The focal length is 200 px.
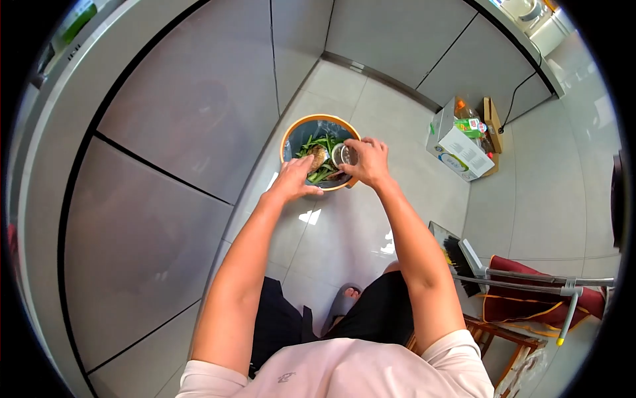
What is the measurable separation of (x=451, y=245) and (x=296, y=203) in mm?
662

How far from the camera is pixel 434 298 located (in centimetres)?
27.4

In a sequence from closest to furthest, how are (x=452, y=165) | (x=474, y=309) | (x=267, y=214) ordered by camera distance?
1. (x=267, y=214)
2. (x=474, y=309)
3. (x=452, y=165)

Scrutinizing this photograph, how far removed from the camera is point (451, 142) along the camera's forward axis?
0.783 m

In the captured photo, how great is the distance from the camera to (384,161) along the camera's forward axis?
1.598 feet

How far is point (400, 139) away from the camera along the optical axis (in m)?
0.937

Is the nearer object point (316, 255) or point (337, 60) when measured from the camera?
point (316, 255)

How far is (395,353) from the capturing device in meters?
0.243

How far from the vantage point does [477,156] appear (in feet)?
2.481

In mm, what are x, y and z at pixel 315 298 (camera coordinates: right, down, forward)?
(-3, 386, 739)

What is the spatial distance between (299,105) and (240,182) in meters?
0.470

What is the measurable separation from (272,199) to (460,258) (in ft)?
2.421

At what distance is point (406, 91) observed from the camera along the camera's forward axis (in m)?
0.944

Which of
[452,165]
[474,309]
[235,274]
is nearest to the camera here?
[235,274]

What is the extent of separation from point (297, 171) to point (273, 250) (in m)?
0.418

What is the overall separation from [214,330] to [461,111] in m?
1.209

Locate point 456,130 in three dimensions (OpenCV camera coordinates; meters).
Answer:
(0.629, -0.317, 0.718)

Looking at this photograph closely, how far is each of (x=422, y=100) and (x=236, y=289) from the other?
1.206 m

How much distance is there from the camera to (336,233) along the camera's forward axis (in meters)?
0.831

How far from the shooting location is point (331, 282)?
0.779 meters

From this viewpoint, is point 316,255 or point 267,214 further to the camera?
point 316,255

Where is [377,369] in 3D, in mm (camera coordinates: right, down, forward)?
(88, 244, 208)

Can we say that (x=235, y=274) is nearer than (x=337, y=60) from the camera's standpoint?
Yes
